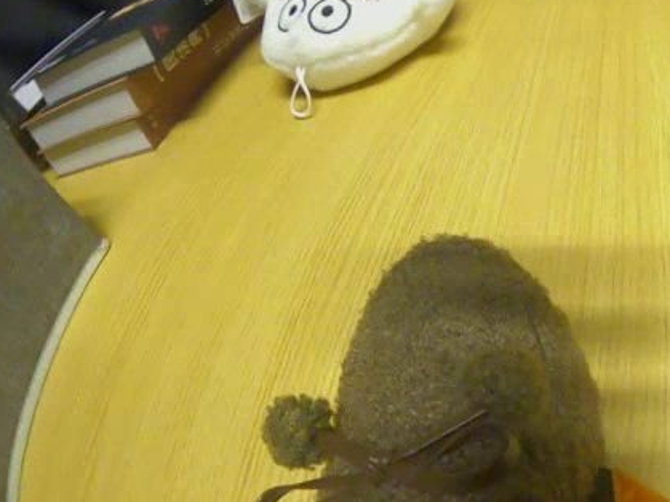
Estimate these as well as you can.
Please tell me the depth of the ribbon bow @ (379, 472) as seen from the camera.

roughly 11.8 centimeters

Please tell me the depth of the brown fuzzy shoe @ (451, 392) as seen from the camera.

roughly 12.7 centimeters

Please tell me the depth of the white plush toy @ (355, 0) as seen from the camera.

roughly 33.9 centimeters

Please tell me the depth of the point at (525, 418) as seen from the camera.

roughly 11.7 centimeters

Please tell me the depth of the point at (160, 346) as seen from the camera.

roughly 29.3 centimeters

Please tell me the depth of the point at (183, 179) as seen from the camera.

roughly 40.1 centimeters

